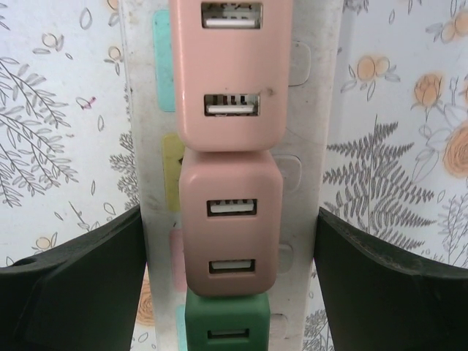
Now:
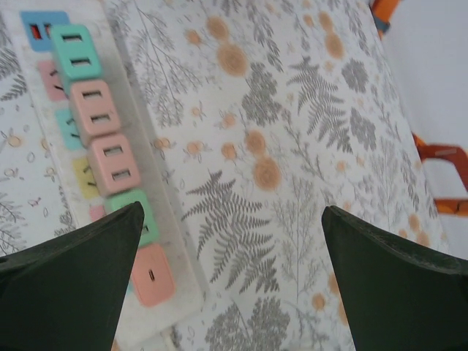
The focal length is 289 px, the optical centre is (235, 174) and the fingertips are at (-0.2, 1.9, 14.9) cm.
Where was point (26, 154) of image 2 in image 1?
[79, 13]
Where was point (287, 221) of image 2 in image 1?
[457, 230]
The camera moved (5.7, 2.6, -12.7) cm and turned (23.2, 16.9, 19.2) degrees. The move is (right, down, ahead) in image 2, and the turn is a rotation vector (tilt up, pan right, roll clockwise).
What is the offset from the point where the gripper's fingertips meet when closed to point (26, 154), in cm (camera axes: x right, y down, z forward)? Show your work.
Same point in image 1: (79, 13)
Lens distortion: small
Corrected for the turn = (79, 13) rotated by (-23.2, -16.9, -19.2) degrees = (-63, 202)
Shift in x = -63 − 26 = -89 px
Pixels from centre = -63 − 235 = -298 px
Depth = (focal length × move right − pixels from centre × move ahead) ÷ shift = (289 × 5.7 − (-298) × (-12.7)) ÷ (-89) = (1647.3 − 3784.6) ÷ (-89) = -2137.3 ÷ (-89) = 24.0 cm
Right of the camera ≈ -17.6 cm
Down from the camera ≈ -1.7 cm
Offset = (right, down, depth) − fingertips = (-17.6, -1.7, 24.0) − (-0.2, 1.9, 14.9) = (-17.4, -3.6, 9.1) cm
Between the fingers? no
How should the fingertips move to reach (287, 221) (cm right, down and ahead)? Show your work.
Same point in image 1: (457, 230)
Lens distortion: small
Corrected for the turn = (457, 230) rotated by (-23.2, -16.9, -19.2) degrees = (384, 281)
Shift in x = 384 − 287 = 97 px
Pixels from centre = 384 − 235 = 149 px
Depth = (focal length × move right − pixels from centre × move ahead) ÷ shift = (289 × 5.7 − 149 × (-12.7)) ÷ 97 = (1647.3 − (-1892.3)) ÷ 97 = 3539.6 ÷ 97 = 36.5 cm
Right of the camera = (x − centre x) × depth ÷ focal length = (287 − 235) × 36.5 ÷ 289 = 6.6 cm
Down from the camera = (y − centre y) × depth ÷ focal length = (221 − 174) × 36.5 ÷ 289 = 5.9 cm
Offset = (right, down, depth) − fingertips = (6.6, 5.9, 36.5) − (-0.2, 1.9, 14.9) = (6.8, 4.0, 21.6) cm
Between the fingers? no
